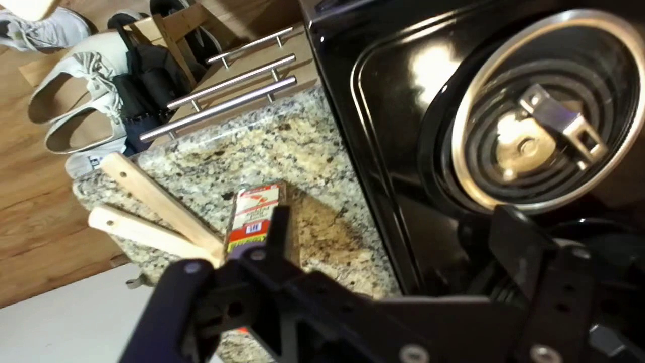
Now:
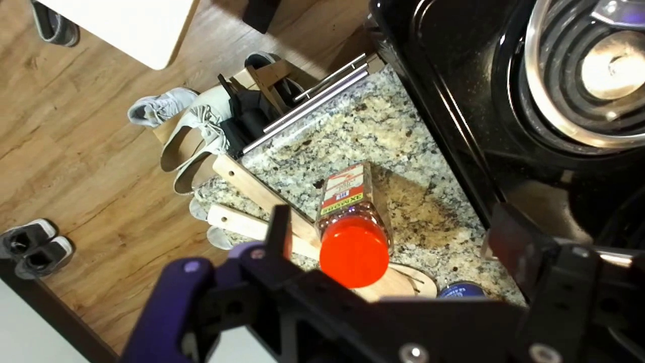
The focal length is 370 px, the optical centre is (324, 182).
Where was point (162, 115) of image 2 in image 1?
[34, 39]
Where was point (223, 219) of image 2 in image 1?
[109, 222]
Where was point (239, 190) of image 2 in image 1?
[131, 192]
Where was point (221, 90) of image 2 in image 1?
[117, 39]
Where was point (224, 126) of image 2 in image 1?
[118, 83]
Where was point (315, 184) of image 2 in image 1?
[224, 196]
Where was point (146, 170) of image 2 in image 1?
[7, 99]
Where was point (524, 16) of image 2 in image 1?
[463, 80]
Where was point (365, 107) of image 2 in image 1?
[288, 127]
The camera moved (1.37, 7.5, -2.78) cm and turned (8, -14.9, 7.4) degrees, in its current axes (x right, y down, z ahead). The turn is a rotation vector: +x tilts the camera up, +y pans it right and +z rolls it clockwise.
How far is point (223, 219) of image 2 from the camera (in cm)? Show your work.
In image 1: (109, 222)
Lens distortion: small
Without the rotation = (109, 222) rotated by (-8, 14.9, -7.4) degrees = (228, 288)
Shift in y = 288 - 219 = 69 px
Pixels from centre = 288 - 182 = 106 px
Depth = (focal length * move down - pixels from centre * move ahead) / shift = (370 * 7.5 - 106 * (-2.78)) / 69 = (2775 - (-294.68)) / 69 = 3069.68 / 69 = 44.5 cm
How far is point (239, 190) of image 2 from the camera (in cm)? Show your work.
In image 1: (131, 192)
Lens distortion: small
Without the rotation = (131, 192) rotated by (-8, 14.9, -7.4) degrees = (244, 258)
Shift in y = 258 - 190 = 68 px
Pixels from centre = 258 - 182 = 76 px
Depth = (focal length * move down - pixels from centre * move ahead) / shift = (370 * 7.5 - 76 * (-2.78)) / 68 = (2775 - (-211.28)) / 68 = 2986.28 / 68 = 43.9 cm
